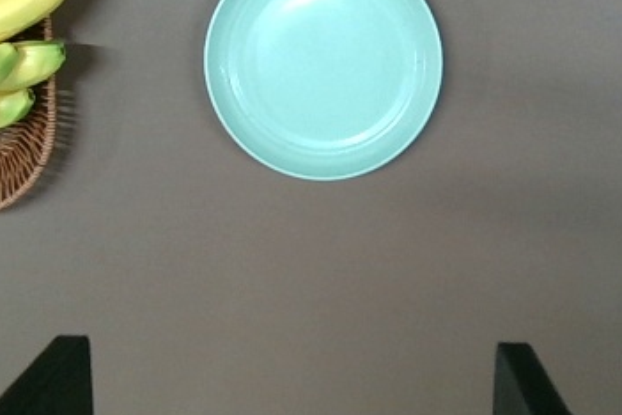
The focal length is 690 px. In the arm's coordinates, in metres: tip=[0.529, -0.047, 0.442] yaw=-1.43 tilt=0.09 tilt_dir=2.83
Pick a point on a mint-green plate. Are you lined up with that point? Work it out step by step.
Mint-green plate: pixel (321, 41)
Where the gripper would land: (344, 107)
Offset right in the image ≈ -0.018 m
Offset up in the image ≈ 0.057 m
Image right, in the arm's axes = (cos(yaw), sin(yaw)) = (cos(-1.43), sin(-1.43)) = (0.140, -0.990)
Image up, in the arm's axes = (-sin(yaw), cos(yaw)) = (0.990, 0.140)
Move = offset right × image right + offset up × image up = -0.018 × (0.140, -0.990) + 0.057 × (0.990, 0.140) = (0.054, 0.026) m
Target = tip + move = (0.529, -0.047) + (0.054, 0.026) = (0.583, -0.021) m
Length of the move = √(0.054² + 0.026²) = 0.060 m
Lined up (within 0.02 m)? 0.060 ≥ 0.02, so no
